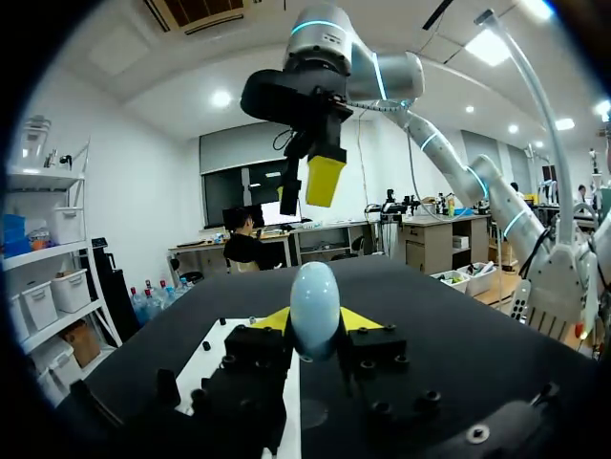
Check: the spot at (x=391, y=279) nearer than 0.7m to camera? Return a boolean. true
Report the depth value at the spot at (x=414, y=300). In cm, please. 34cm or so.
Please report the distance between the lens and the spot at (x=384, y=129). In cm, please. I'd estimate 272cm.
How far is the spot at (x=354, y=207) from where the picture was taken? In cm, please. Estimated at 287cm.
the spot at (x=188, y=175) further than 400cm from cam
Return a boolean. false
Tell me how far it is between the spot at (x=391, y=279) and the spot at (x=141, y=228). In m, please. About 2.53m, straight-line.
